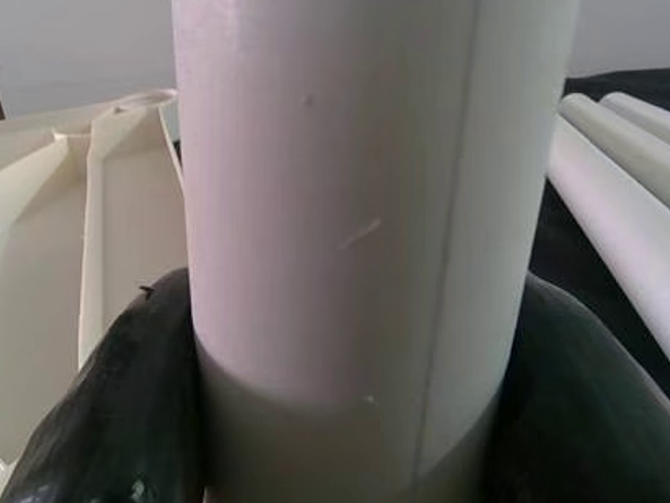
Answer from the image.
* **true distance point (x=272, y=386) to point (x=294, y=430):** 0.5 cm
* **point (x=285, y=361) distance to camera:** 6.3 cm
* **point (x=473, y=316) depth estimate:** 6.3 cm
